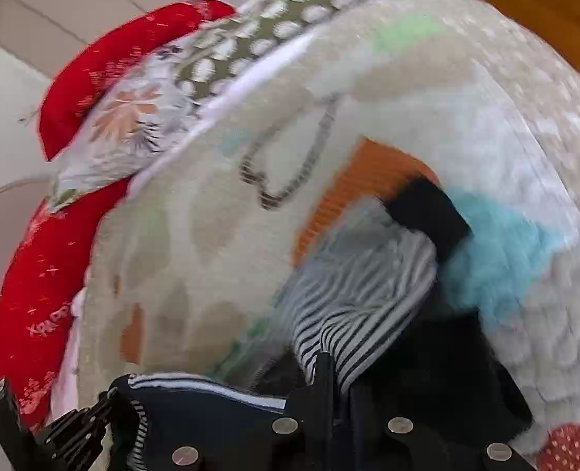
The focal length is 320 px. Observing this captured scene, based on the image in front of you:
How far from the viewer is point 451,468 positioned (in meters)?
0.05

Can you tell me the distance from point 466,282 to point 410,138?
0.351 ft

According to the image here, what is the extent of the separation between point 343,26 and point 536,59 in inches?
10.21

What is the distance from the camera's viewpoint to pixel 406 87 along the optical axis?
230 mm

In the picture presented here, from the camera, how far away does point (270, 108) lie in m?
0.37

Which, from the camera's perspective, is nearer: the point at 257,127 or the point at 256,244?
the point at 256,244

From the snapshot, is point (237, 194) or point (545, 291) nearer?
point (545, 291)

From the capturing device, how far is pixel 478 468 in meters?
0.05

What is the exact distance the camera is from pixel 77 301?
667 mm

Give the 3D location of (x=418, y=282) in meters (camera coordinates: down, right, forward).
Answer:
(0.019, 0.054, 0.127)

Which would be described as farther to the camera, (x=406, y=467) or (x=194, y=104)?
(x=194, y=104)

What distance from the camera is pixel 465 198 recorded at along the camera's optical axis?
162mm

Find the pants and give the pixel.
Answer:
(365, 294)

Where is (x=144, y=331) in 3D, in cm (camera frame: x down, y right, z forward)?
(11.4, -18.8, 36.5)

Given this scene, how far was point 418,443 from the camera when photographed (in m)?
0.06

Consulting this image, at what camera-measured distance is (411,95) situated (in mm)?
222

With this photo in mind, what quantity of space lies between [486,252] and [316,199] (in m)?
0.14

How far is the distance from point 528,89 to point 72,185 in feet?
2.65
